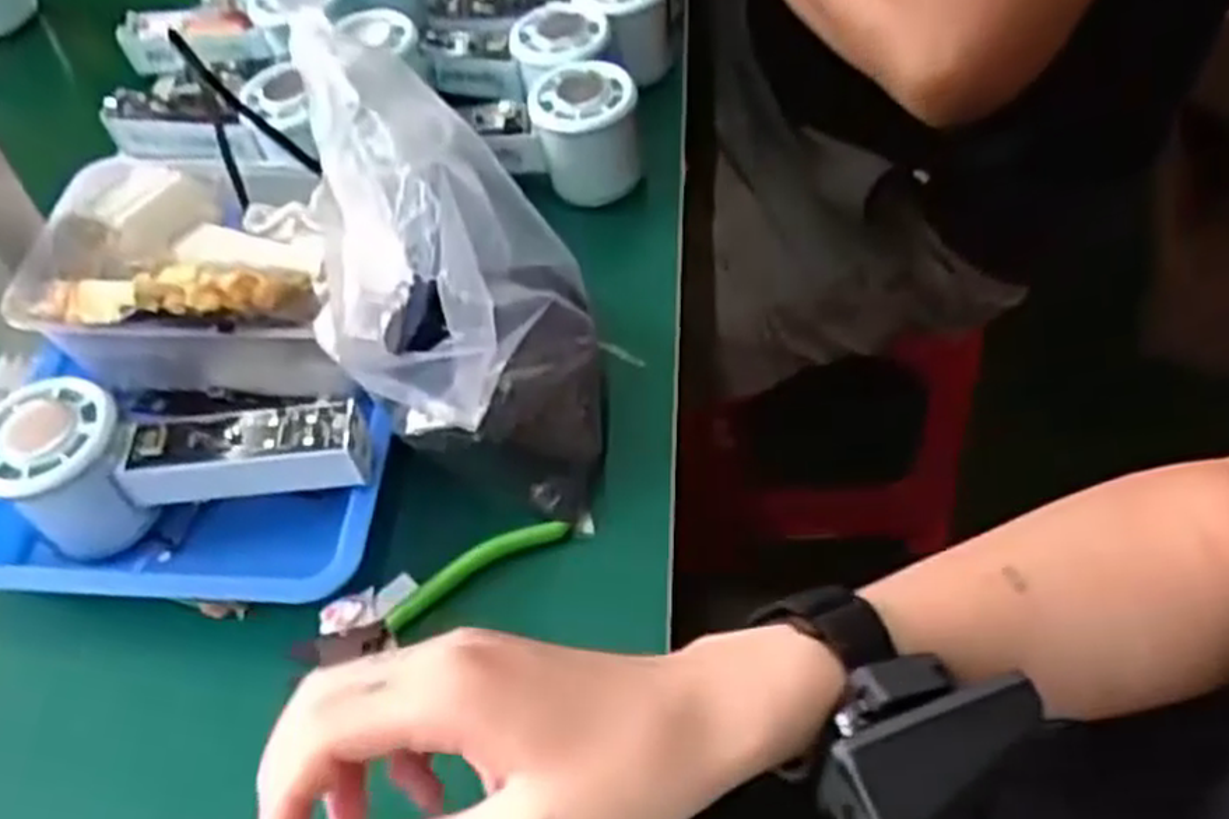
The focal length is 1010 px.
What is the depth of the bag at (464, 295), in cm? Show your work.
Opposite edges: (289, 46), (603, 450)
Actual size ≈ 20.7 cm
Apparent size = √((603 − 289)² + (450 − 46)²) = 512 px
Depth = focal length × actual size ÷ apparent size = 1010 × 20.7 ÷ 512 = 40.8 cm
